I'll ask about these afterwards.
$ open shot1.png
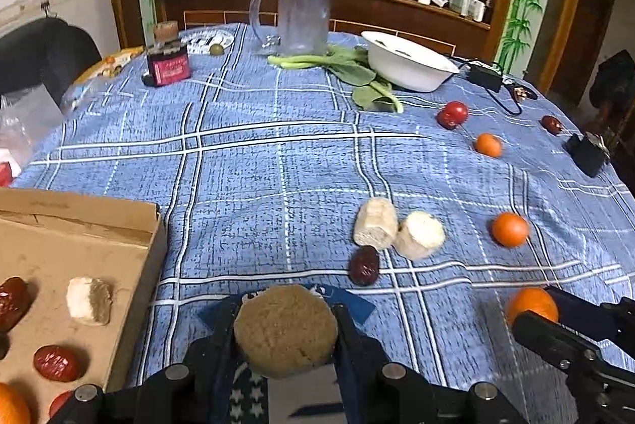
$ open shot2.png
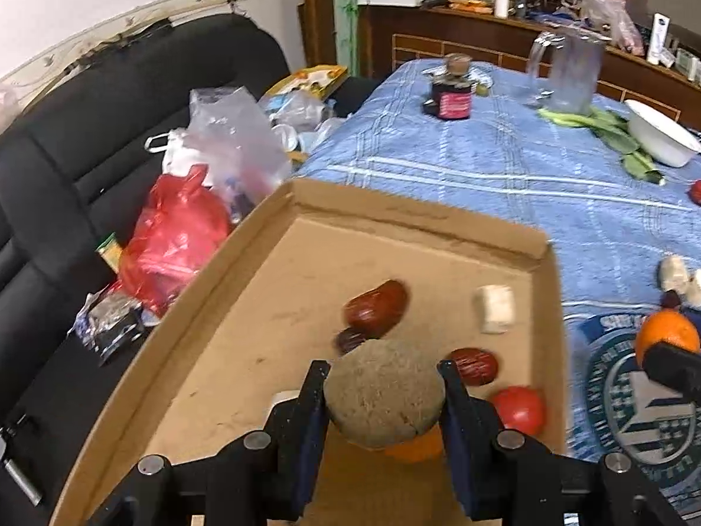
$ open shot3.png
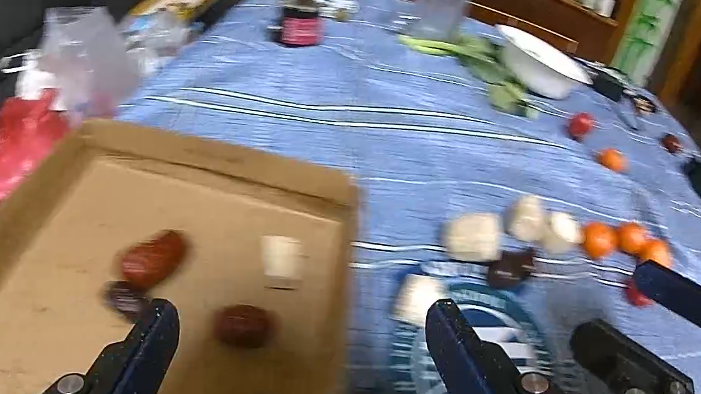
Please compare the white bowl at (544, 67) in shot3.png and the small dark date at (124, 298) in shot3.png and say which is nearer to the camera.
The small dark date is closer.

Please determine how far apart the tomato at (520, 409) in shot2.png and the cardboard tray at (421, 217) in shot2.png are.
roughly 15.2 centimetres

